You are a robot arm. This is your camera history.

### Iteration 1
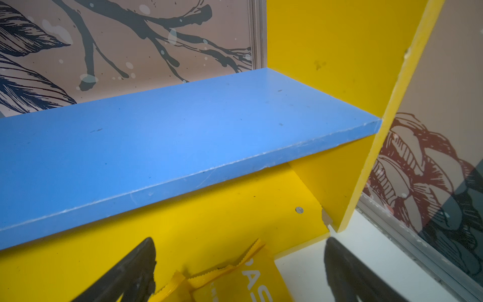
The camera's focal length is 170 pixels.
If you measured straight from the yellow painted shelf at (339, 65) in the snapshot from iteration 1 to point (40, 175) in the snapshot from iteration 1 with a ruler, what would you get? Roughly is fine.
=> 9 inches
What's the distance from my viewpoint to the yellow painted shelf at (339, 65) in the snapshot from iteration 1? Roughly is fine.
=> 6 inches

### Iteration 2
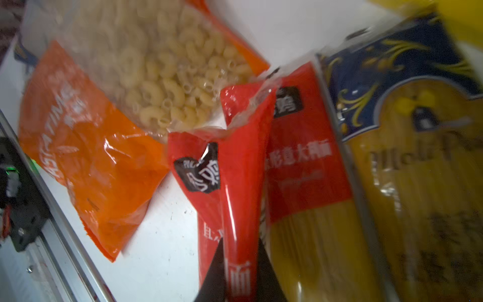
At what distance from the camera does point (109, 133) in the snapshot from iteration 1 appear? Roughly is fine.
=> 6 inches
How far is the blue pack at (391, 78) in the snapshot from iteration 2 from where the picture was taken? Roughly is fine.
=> 4 inches
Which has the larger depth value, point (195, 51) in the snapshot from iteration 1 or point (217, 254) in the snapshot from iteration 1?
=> point (195, 51) in the snapshot from iteration 1
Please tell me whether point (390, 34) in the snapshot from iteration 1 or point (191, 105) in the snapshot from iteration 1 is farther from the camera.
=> point (191, 105) in the snapshot from iteration 1
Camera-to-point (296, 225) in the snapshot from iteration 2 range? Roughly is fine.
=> 5 inches
